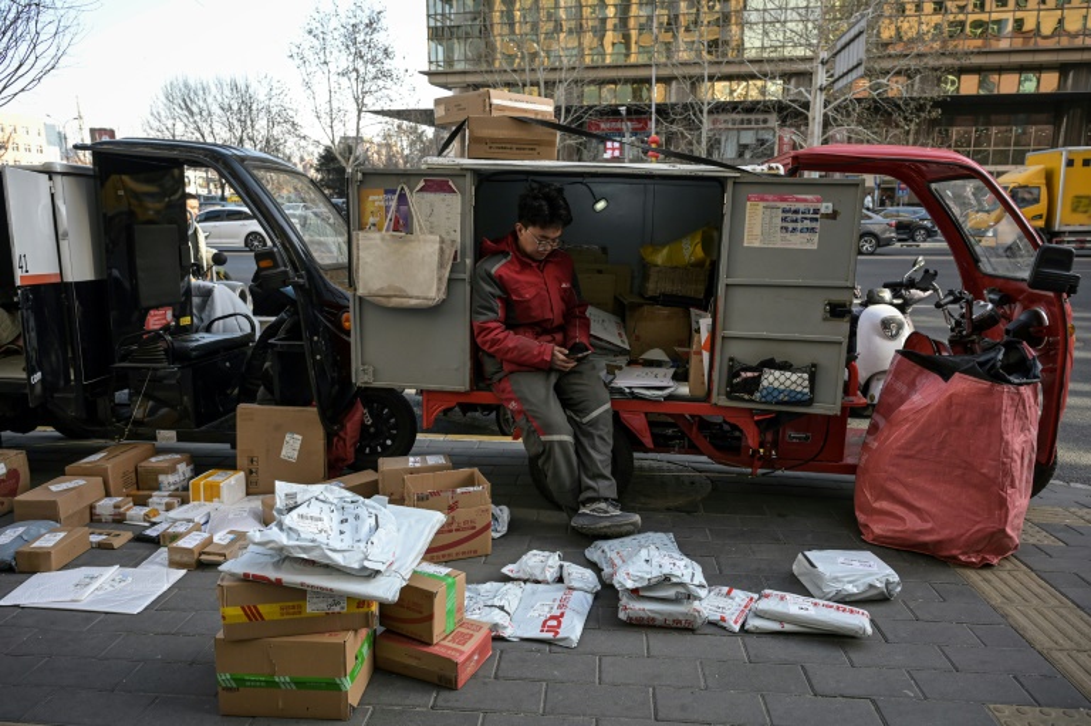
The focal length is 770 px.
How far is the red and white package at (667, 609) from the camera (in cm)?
314.6
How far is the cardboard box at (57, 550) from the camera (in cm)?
368.5
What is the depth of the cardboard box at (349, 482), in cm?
423.0
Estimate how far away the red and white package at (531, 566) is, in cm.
358.2
